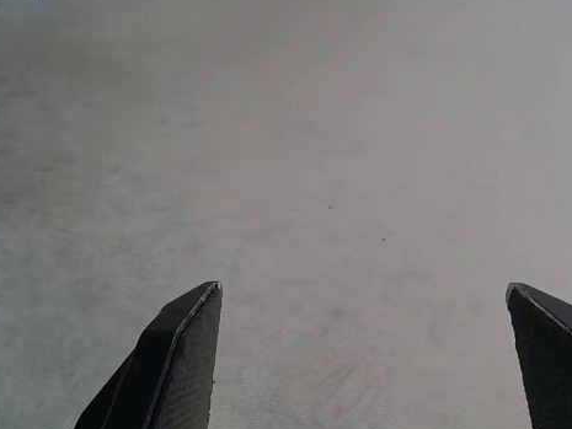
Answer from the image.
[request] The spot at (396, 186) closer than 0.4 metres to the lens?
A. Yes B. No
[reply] A
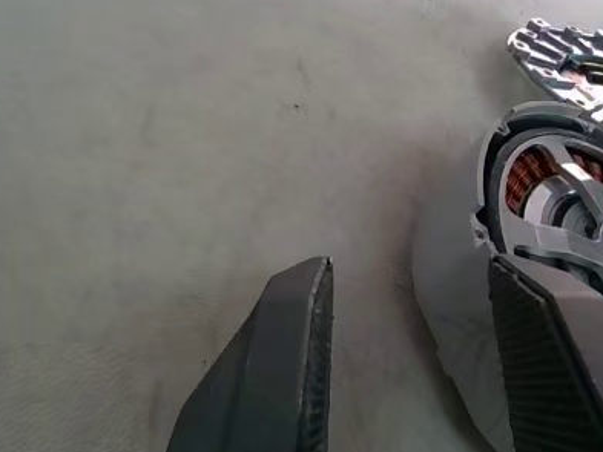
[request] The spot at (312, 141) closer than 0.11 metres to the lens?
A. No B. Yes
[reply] A
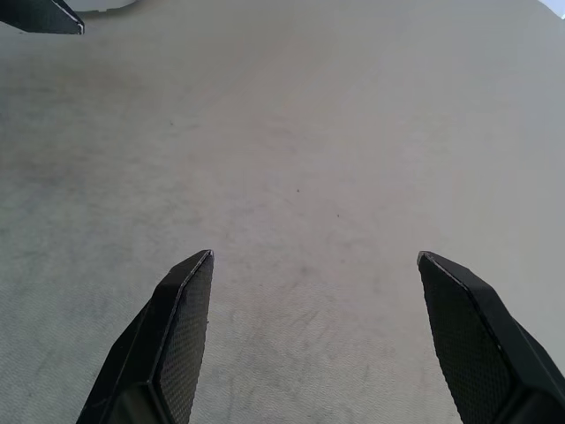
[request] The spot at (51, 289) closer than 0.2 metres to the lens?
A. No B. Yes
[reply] B
